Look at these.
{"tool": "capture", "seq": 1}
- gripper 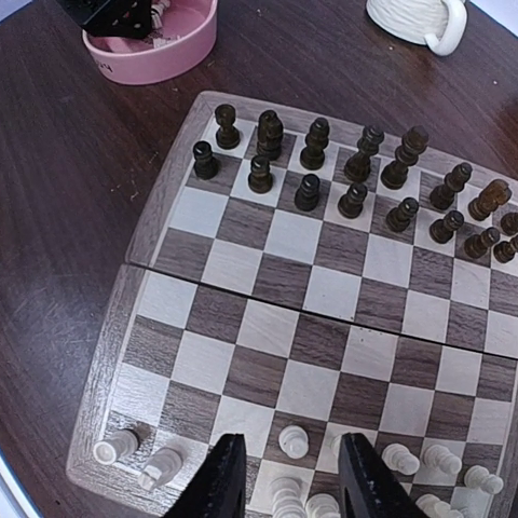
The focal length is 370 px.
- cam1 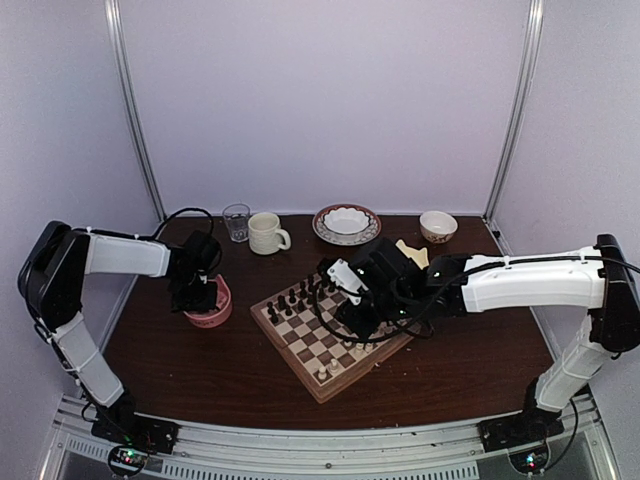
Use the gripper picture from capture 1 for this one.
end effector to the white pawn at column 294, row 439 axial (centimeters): 6.0
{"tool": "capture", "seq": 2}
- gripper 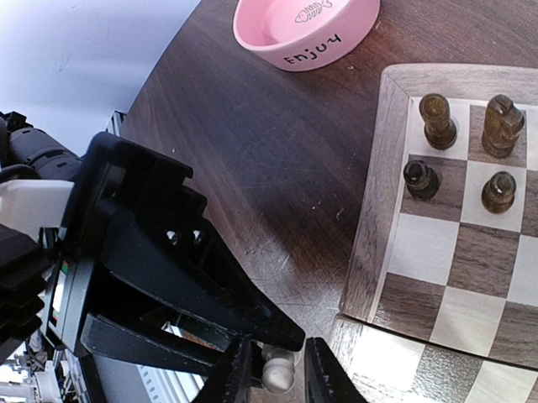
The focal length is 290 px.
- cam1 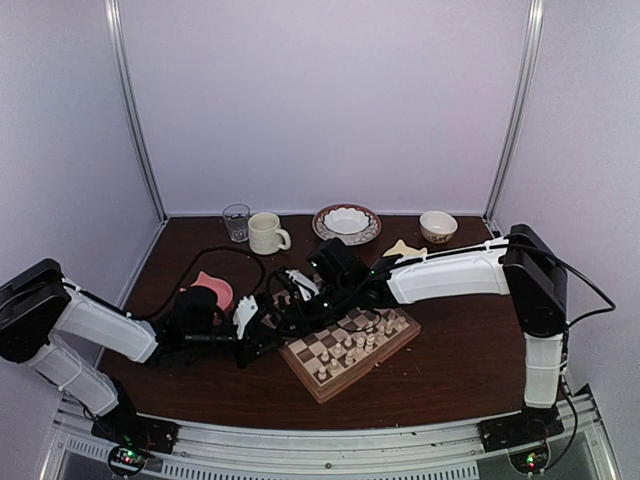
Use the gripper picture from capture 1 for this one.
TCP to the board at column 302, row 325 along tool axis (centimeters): 11.1
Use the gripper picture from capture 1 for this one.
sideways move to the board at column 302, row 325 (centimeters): 0.7 to the right
